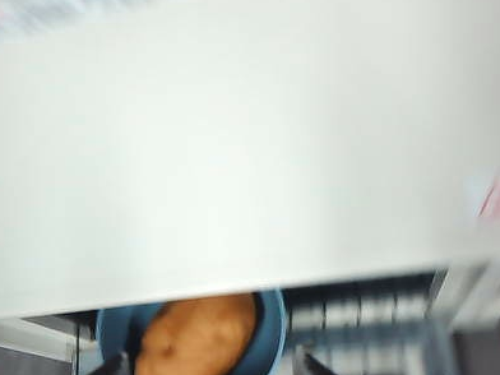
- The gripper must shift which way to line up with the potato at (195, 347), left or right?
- Left
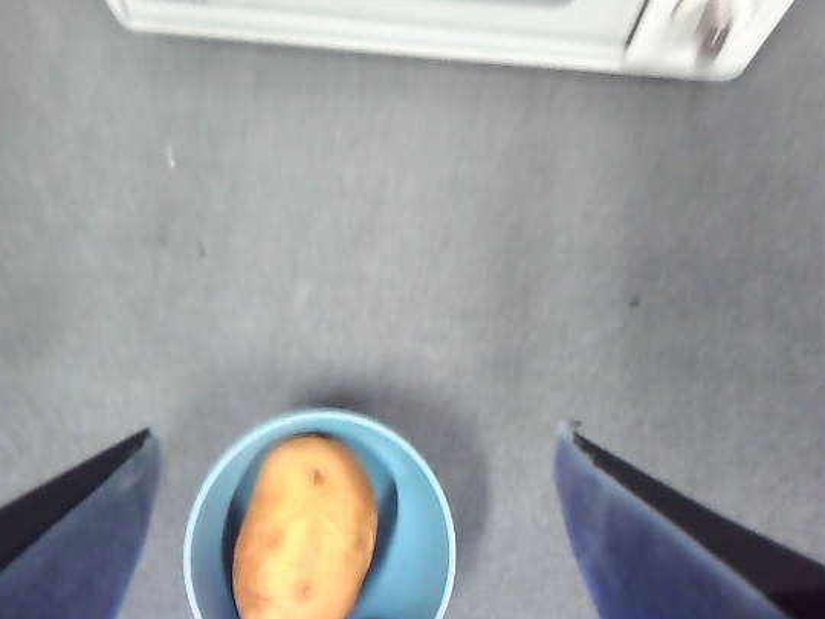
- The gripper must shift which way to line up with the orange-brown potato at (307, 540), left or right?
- Left
